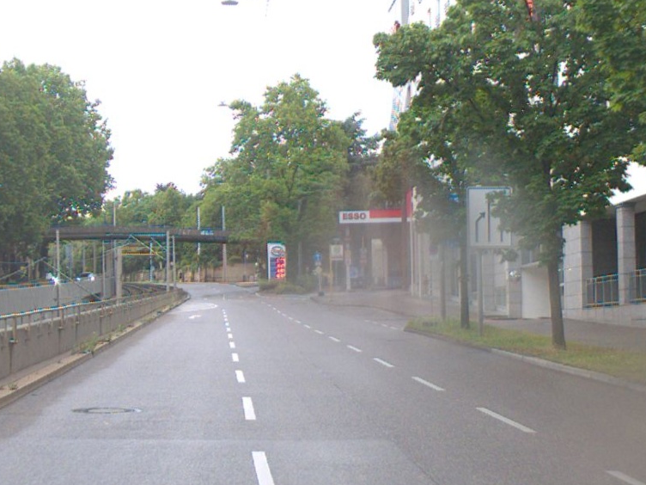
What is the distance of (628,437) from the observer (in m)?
14.4

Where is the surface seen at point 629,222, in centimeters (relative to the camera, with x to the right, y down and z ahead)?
(955, -58, 4357)

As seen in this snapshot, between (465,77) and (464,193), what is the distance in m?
12.1

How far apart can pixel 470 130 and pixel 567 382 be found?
38.3 feet

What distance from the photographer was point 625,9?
1930cm

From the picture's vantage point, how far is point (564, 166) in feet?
99.4

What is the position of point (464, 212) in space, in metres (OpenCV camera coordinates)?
(4.15, -0.82, 41.04)

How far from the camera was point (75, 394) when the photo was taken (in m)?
19.3

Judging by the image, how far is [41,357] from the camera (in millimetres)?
24279

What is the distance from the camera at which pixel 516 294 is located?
60610 mm

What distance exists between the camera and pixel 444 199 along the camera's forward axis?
42.4m

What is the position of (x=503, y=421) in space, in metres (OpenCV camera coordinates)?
(2.08, 1.96, 15.90)

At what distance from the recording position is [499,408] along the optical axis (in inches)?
700

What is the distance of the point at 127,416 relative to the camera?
52.8 ft
